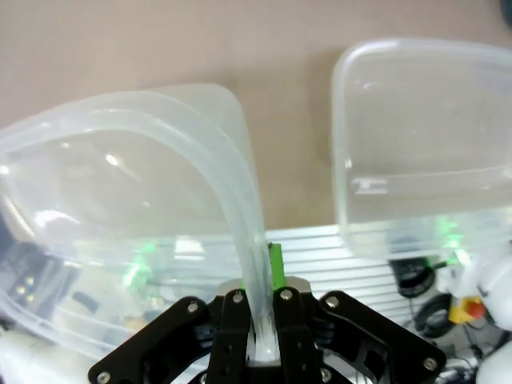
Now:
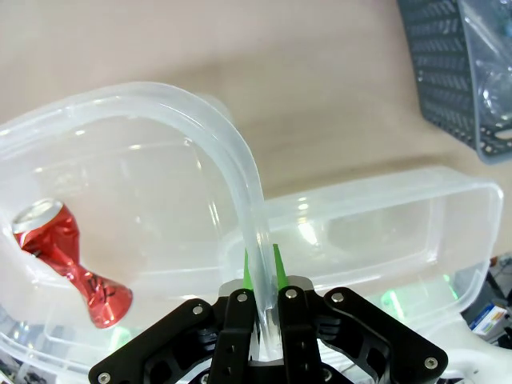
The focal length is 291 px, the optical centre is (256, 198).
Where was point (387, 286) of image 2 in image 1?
[468, 202]
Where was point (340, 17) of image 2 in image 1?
out of view
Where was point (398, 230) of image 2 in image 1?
[484, 132]
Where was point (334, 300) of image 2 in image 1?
on the gripper
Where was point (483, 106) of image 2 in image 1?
out of view
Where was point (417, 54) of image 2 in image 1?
out of view
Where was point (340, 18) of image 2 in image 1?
out of view
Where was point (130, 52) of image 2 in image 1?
out of view
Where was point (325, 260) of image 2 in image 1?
[414, 153]
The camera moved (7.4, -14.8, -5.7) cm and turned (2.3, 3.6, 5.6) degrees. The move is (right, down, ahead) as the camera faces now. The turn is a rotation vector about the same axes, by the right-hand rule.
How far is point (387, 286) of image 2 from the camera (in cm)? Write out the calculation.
Match in image 1: (468, 202)
Lens distortion: too large to triangulate
Depth by eye ≈ 41.7 cm
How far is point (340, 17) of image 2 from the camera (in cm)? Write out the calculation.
Match in image 1: out of view, so can't triangulate
Depth by eye ≈ 26.1 cm
